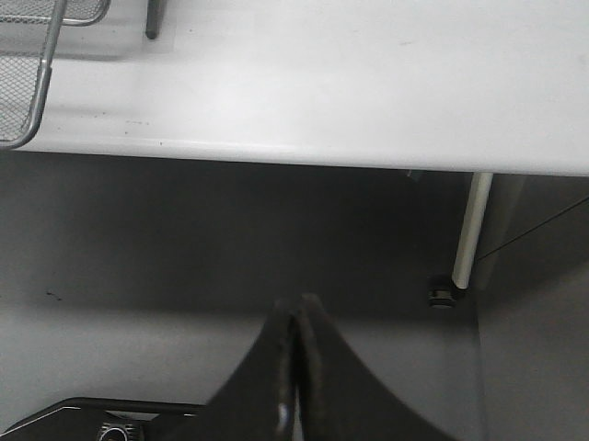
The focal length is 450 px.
**Question:** Tell me: the table leg seen at <469, 231> or the spot at pixel <40, 86>, which is nearer the camera?
**Answer:** the spot at pixel <40, 86>

**Question:** Find which of the spot at pixel <256, 374> and the spot at pixel <198, 92> lies farther from the camera.
**Answer:** the spot at pixel <198, 92>

**Question:** How far is the spot at pixel <487, 39> from me, looking through this camera, in cm? A rough figure will do. Spell it out.
**Answer:** forty-five centimetres

